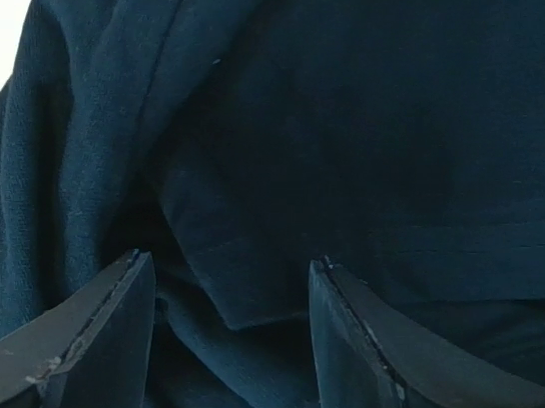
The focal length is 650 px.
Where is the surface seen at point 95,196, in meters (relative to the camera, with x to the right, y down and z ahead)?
(-0.037, -0.002, 0.132)

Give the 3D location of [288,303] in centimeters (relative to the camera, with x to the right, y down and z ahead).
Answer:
(0.3, 2.4, 15.7)

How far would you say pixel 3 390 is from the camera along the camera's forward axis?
0.070 m

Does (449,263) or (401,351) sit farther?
(449,263)

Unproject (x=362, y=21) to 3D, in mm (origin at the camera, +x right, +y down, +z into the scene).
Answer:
(20, -41, 144)

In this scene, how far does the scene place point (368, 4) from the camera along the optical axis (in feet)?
0.467

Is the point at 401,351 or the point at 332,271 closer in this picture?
the point at 401,351

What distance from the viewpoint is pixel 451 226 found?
164mm

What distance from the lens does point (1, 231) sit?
0.467 feet

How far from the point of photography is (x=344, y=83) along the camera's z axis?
15.0cm

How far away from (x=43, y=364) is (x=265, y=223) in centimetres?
8.3

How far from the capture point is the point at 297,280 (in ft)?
0.521

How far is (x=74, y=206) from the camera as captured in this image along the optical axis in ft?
0.440

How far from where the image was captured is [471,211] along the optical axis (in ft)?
0.530

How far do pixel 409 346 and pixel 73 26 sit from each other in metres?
0.089

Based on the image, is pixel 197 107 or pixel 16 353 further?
pixel 197 107

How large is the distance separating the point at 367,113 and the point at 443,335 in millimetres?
63

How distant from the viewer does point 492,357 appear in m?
0.173

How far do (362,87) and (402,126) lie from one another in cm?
1.4

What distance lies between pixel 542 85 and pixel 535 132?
11mm

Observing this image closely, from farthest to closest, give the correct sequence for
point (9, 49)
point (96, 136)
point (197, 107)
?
point (9, 49) > point (197, 107) > point (96, 136)

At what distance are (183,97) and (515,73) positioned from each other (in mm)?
74

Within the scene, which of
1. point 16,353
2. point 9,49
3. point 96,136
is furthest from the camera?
point 9,49
